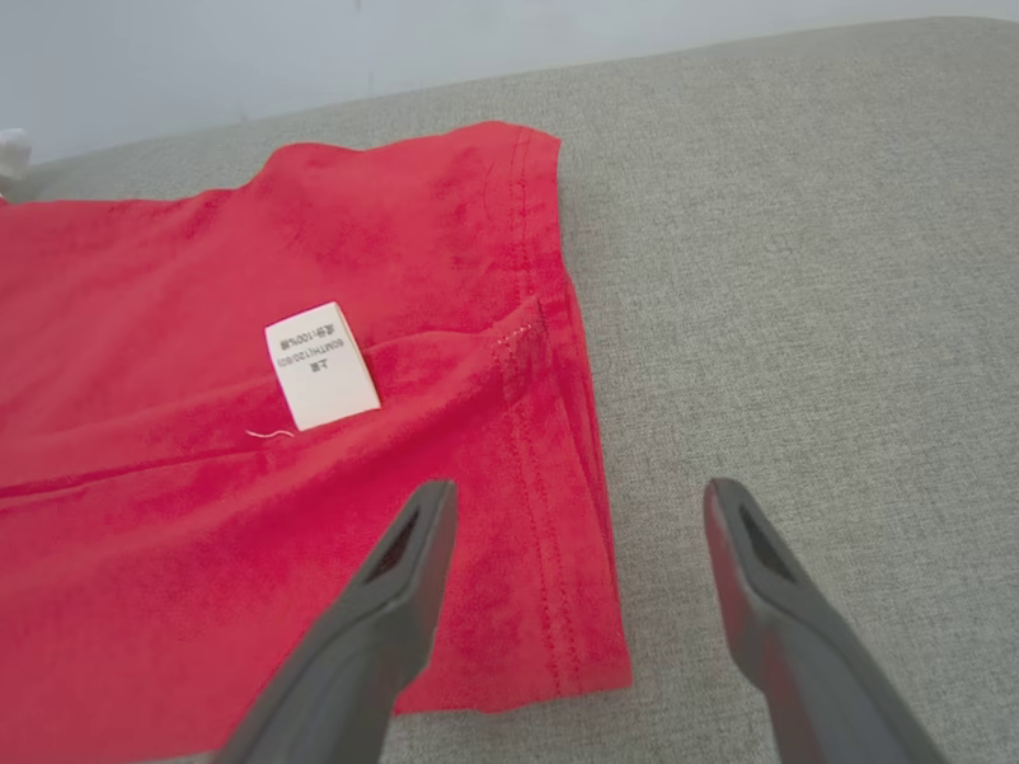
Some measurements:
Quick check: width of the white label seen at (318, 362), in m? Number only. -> 0.025
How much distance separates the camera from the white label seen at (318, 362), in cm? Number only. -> 17.7
